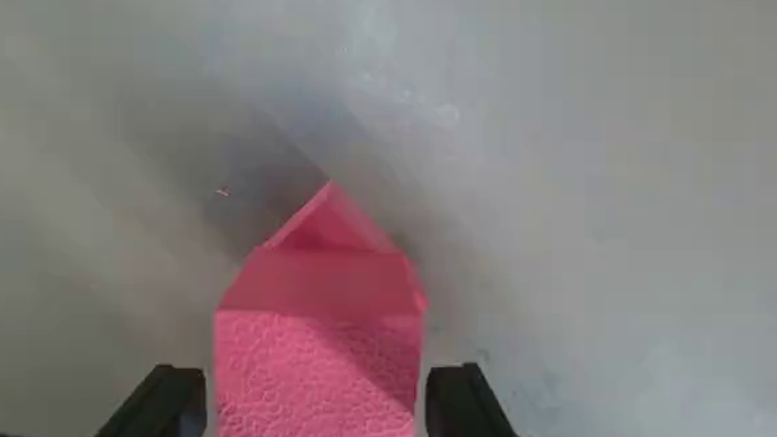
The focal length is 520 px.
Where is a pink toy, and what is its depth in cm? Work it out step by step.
Pixel: (319, 317)
Edge pixels: (214, 333), (421, 340)
Size in pixels = √((421 - 214)² + (340 - 333)²) = 207 px
Real size ≈ 5.8 cm
Distance from the camera = focal length · real size / size in pixels = 520 · 5.8 / 207 = 14.6 cm
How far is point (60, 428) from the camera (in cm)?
28.7
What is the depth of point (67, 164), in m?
0.26
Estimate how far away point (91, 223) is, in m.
0.26
